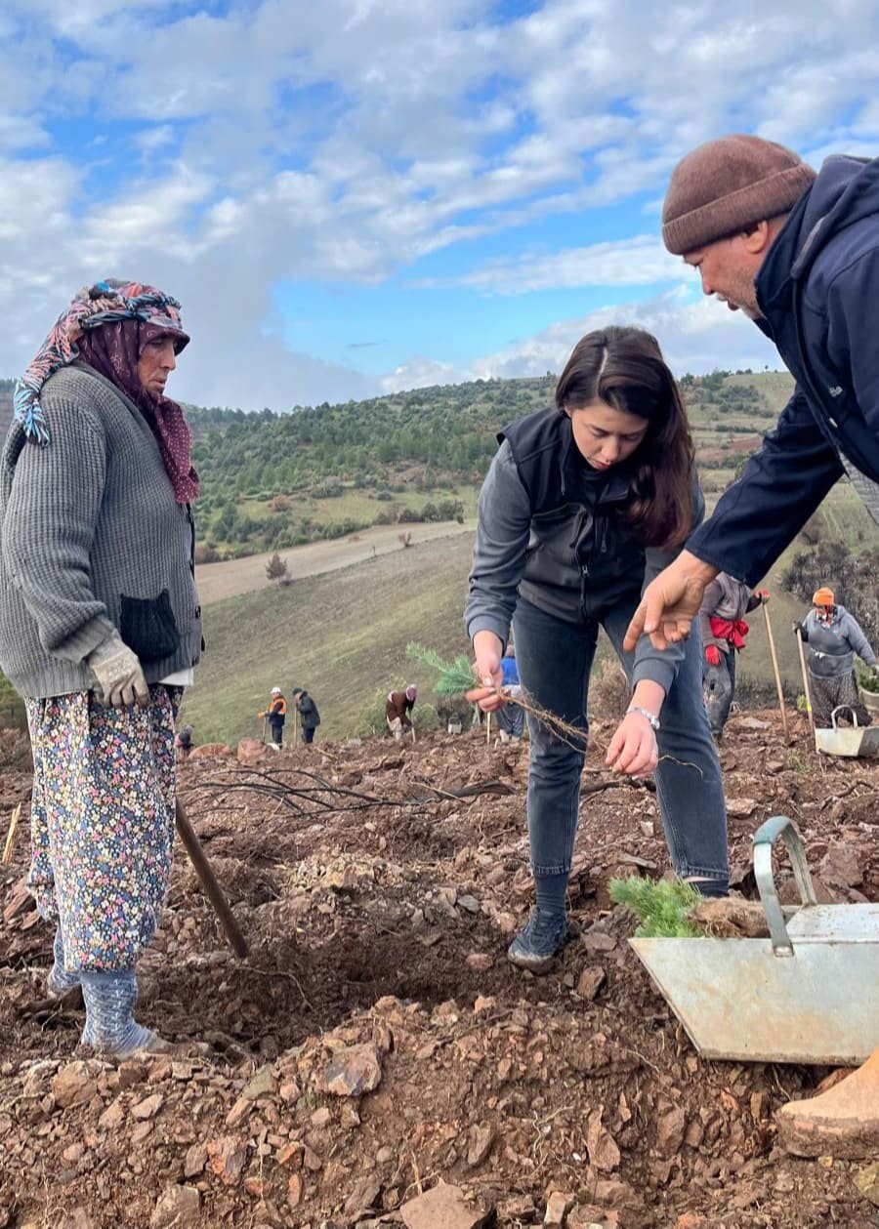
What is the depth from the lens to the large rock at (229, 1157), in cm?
185.7
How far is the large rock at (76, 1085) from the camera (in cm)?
208.6
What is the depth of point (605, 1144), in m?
1.841
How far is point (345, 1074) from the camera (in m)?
1.982
